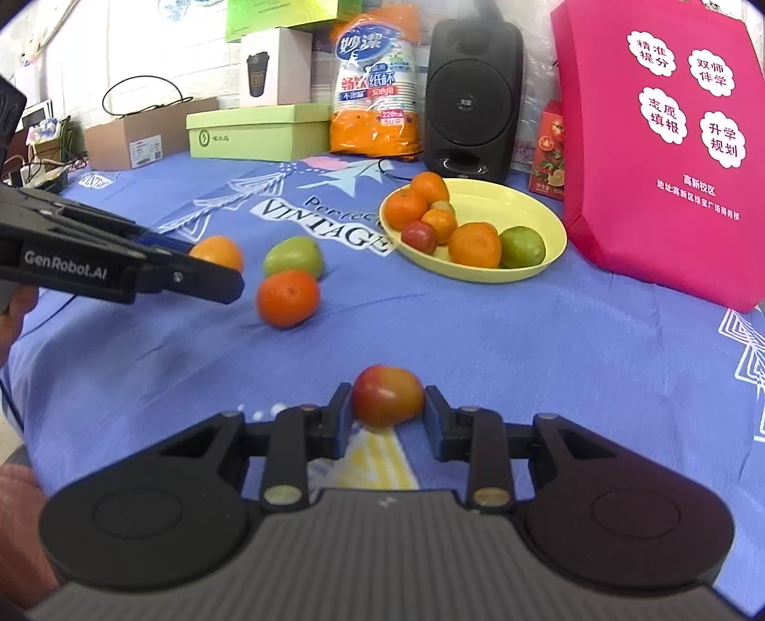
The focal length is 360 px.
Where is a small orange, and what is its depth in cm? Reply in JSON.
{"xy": [474, 244], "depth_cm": 27.1}
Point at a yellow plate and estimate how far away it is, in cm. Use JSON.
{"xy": [476, 201], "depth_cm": 39.8}
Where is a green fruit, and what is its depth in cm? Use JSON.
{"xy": [296, 253], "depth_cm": 25.7}
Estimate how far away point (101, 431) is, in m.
0.151
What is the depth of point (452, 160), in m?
0.461
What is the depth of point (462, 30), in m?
0.348
